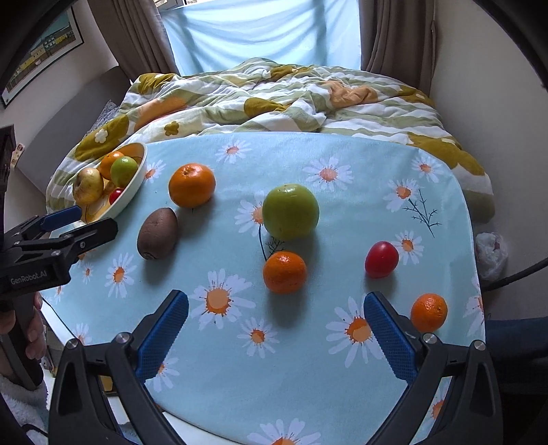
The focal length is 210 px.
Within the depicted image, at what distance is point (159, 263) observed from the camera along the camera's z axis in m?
0.22

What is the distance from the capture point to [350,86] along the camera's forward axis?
0.74m

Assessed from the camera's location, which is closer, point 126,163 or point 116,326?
point 116,326

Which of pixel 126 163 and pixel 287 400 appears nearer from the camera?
pixel 287 400

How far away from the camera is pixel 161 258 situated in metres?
0.22

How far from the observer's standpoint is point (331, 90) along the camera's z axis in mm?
626

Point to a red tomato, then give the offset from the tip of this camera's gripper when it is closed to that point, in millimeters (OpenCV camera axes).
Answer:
[381, 258], offset (93, -15, 37)

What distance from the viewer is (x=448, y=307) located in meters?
0.15

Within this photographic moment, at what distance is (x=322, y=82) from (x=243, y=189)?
0.70 metres

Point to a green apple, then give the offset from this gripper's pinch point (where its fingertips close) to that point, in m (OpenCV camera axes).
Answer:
(289, 212), offset (0.012, -0.055, 0.048)

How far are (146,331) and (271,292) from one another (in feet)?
0.43

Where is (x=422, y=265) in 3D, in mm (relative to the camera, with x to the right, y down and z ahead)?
(153, 33, 177)

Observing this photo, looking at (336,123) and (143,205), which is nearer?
(143,205)

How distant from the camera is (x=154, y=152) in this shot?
342 mm

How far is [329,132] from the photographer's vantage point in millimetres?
574

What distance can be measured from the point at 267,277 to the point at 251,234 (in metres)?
0.07

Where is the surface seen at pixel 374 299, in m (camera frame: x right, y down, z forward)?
(0.053, 0.035, 0.099)

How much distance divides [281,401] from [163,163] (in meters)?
0.37

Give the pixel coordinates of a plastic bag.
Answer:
(491, 254)

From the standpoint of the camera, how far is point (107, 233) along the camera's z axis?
0.418 feet
